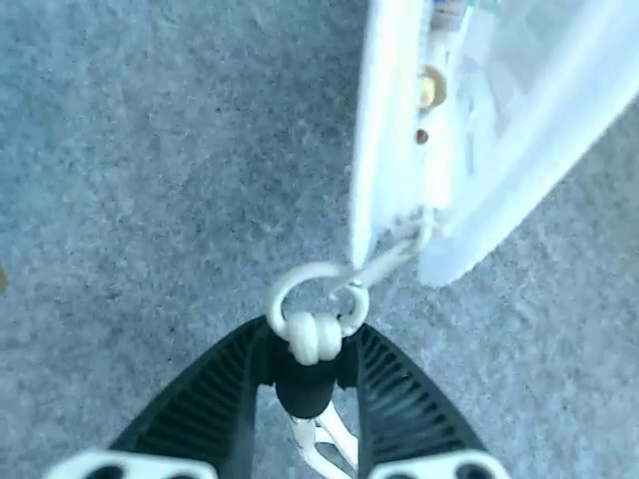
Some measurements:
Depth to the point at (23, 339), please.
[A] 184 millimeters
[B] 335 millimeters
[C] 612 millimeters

[A]

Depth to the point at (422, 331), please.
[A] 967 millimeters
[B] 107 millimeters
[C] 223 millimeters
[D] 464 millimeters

[C]

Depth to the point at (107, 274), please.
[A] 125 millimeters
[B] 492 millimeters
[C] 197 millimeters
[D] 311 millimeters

[C]

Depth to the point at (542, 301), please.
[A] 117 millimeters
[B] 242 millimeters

[B]

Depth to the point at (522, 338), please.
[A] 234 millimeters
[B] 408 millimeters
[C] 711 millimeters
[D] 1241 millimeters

[A]

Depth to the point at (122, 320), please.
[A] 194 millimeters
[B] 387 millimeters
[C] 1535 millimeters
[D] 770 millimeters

[A]

